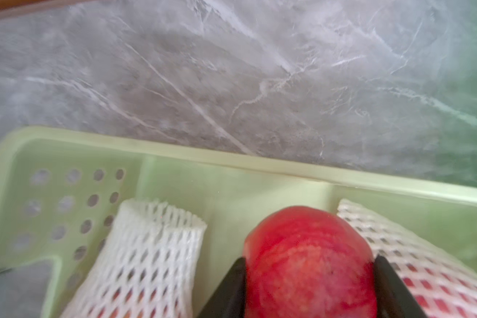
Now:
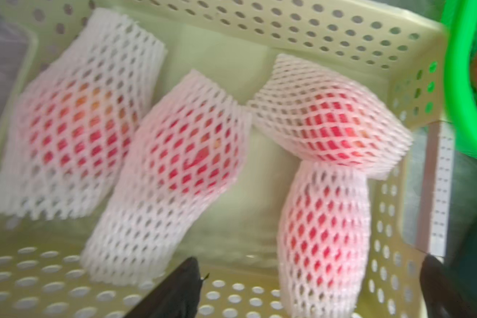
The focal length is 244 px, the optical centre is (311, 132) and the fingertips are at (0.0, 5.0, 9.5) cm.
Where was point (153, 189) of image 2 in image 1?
out of view
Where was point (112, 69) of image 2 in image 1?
[143, 297]
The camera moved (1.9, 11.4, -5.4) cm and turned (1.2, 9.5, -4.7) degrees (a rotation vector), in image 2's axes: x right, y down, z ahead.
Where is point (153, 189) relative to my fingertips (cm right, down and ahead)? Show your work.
Same point in image 1: out of view, so can't triangulate
Depth ≈ 15.0 cm
Right of the camera ≈ -9.7 cm
Down from the camera ≈ 3.3 cm
Offset = (right, down, depth) - fingertips = (-9.7, 3.3, 15.0) - (0.0, 5.0, 9.5) = (-9.7, -1.7, 5.5) cm
Between the fingers? no
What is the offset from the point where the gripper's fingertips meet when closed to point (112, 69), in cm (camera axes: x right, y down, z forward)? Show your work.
Same point in image 1: (143, 297)
Lens distortion: small
With the camera's turn undone = (143, 297) rotated by (-1.2, -9.5, 4.7) degrees = (55, 312)
Parallax in y = 312 - 69 = 243 px
Pixels from centre = 312 - 132 = 180 px
Depth = (focal length * move down - pixels from centre * move ahead) / parallax = (244 * 11.4 - 180 * (-5.4)) / 243 = (2781.6 - (-972)) / 243 = 3753.6 / 243 = 15.4 cm
Right of the camera ≈ -12.6 cm
Down from the camera ≈ -3.7 cm
Offset = (right, down, depth) - fingertips = (-12.6, -3.7, 15.4) - (0.0, 5.0, 9.5) = (-12.6, -8.7, 5.9) cm
Between the fingers? no
